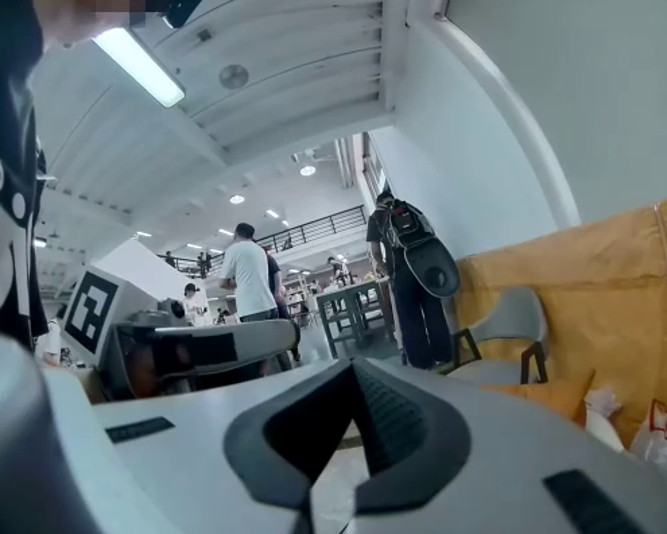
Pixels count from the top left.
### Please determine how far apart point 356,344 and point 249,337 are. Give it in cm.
246.5

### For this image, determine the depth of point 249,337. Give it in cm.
13.5

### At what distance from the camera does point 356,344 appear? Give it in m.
2.403

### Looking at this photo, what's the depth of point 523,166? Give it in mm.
635

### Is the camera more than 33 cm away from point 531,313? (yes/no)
yes

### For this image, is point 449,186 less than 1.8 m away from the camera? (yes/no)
yes

